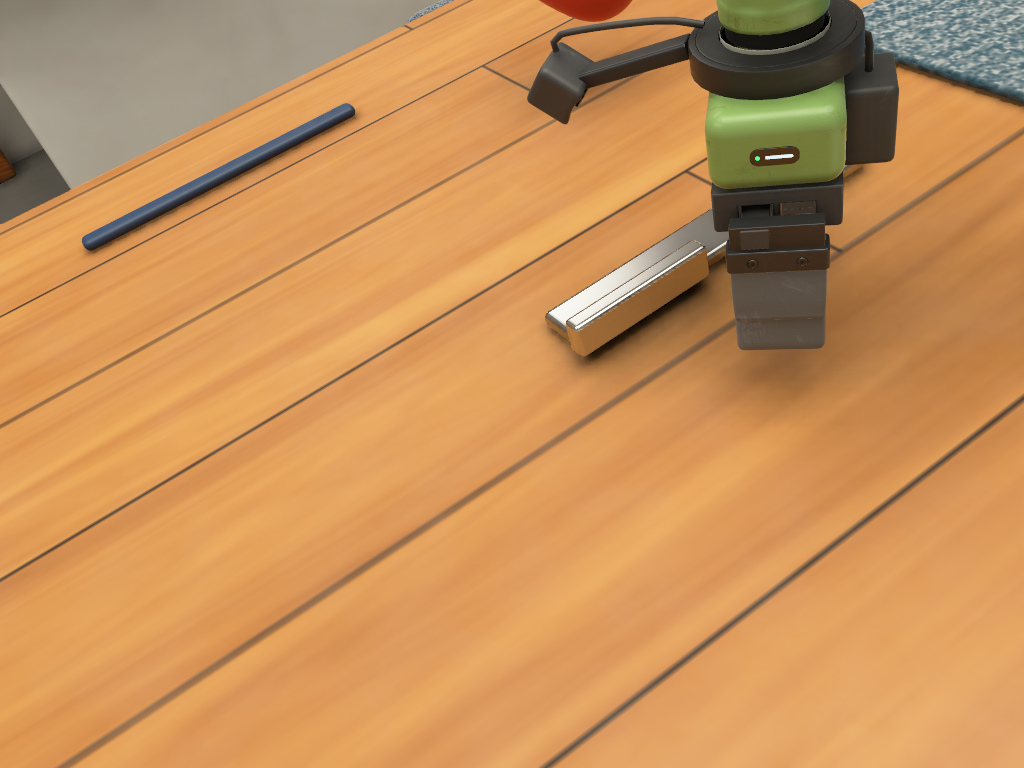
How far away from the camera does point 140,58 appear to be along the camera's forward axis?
1996 millimetres

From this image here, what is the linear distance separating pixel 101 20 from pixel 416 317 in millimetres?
1748

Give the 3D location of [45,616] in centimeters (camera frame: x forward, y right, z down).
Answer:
(44.9, -23.0, 11.5)

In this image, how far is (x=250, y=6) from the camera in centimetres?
206.3

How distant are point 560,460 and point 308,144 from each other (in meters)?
0.422

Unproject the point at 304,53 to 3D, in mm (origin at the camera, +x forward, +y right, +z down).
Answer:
(2183, -497, -792)

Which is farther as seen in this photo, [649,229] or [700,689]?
[649,229]

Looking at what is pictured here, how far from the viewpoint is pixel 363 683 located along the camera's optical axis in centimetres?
38.2

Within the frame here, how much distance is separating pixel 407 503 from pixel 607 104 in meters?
0.371

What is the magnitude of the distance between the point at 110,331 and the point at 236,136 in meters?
0.247

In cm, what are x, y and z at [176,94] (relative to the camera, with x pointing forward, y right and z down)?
(207.4, -76.4, -65.9)

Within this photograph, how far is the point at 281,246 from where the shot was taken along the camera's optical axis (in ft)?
2.101

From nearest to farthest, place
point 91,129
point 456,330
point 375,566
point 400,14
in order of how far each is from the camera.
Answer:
point 375,566, point 456,330, point 91,129, point 400,14

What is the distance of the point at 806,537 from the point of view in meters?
0.382

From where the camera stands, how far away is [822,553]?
37.5cm

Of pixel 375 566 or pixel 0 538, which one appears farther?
pixel 0 538

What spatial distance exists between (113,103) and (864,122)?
1.998 metres

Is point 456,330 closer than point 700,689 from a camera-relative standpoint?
No

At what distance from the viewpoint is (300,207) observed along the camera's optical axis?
0.672m

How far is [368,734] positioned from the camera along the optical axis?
365 mm

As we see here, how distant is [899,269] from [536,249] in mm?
210

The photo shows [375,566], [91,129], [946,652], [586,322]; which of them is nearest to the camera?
[946,652]

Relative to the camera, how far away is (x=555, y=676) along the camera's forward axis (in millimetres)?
364
